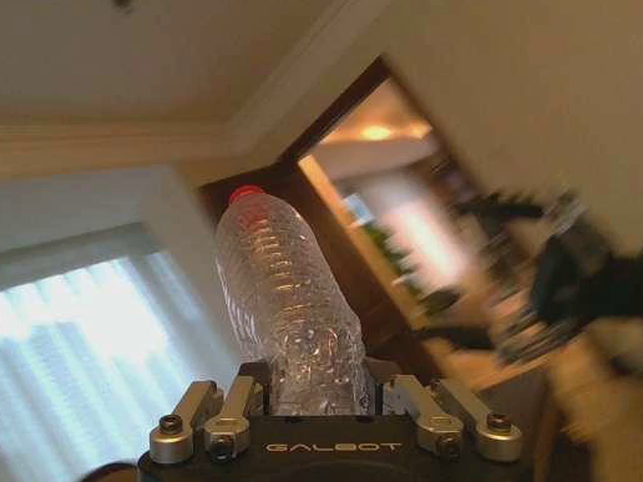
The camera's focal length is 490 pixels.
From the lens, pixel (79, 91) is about 80.7 in away.
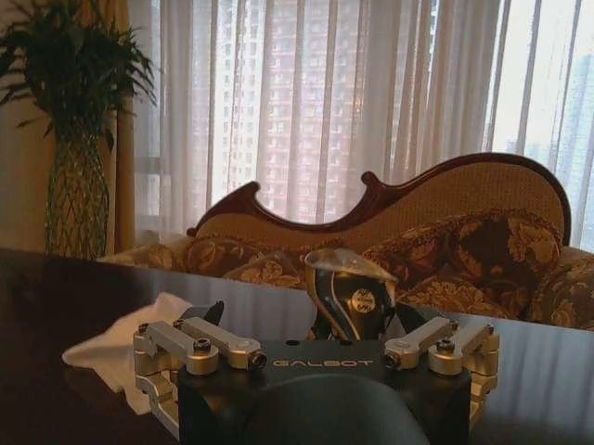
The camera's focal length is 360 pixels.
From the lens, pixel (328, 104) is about 86.5 in away.
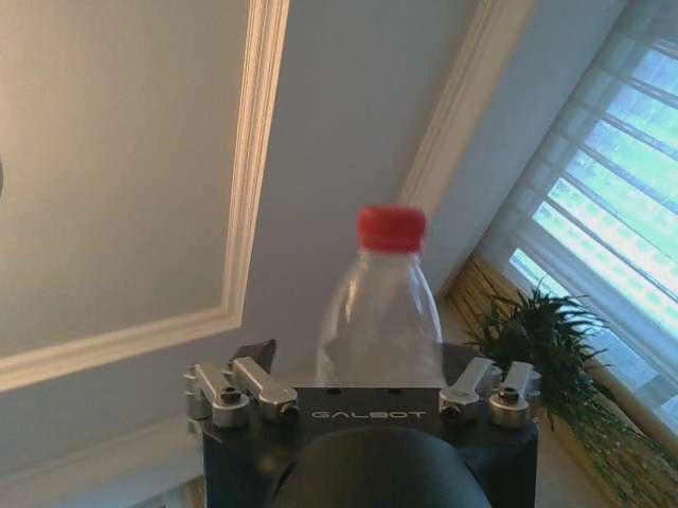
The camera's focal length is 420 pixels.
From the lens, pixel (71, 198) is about 61.3 in away.
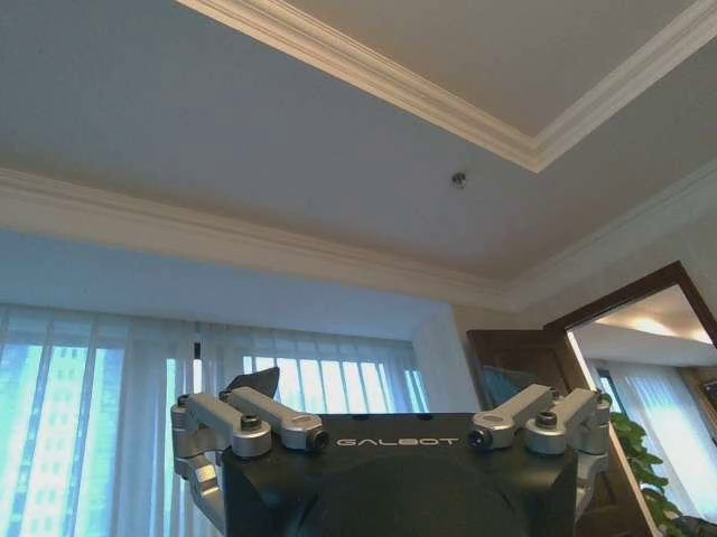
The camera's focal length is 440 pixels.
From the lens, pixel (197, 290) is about 86.4 in away.
